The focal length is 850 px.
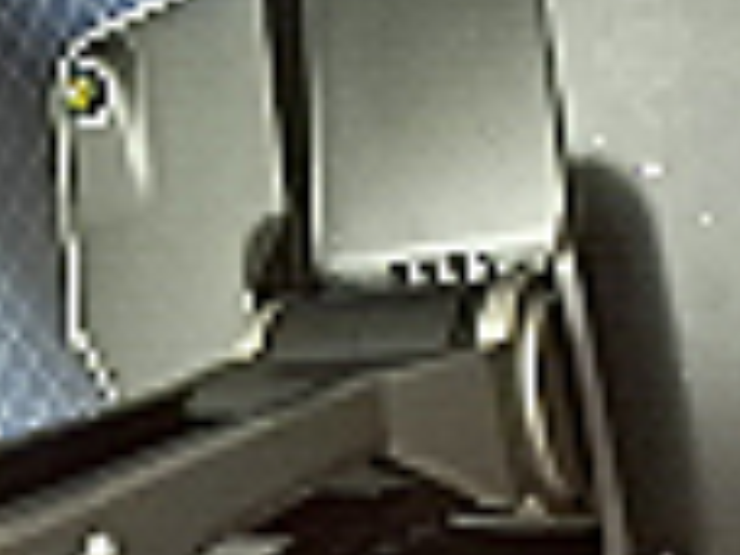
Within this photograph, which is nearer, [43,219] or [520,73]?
[520,73]

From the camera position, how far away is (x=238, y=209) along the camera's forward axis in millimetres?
605

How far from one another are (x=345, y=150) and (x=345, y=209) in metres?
0.041

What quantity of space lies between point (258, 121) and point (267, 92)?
2.2 centimetres

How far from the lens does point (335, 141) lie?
0.595m

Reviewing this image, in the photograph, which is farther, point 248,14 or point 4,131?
point 4,131

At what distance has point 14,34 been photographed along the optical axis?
107.2 cm

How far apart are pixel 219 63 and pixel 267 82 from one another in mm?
47

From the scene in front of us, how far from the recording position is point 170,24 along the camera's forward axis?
0.623 m

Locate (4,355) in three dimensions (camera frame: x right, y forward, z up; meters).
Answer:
(-0.546, 1.216, -0.119)

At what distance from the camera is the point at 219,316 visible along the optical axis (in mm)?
619

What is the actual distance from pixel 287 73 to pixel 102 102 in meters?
0.169

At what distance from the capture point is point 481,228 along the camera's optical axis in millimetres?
543

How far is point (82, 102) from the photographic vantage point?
2.189 feet

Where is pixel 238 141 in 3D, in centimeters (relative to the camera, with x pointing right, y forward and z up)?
(-9.4, 60.0, 9.8)

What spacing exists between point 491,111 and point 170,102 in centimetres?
24.6

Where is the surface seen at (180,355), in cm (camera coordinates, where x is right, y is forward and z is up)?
(-14.5, 64.1, -6.0)

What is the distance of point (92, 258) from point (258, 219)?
7.02 inches

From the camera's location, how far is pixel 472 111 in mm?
542

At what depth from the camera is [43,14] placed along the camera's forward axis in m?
1.038
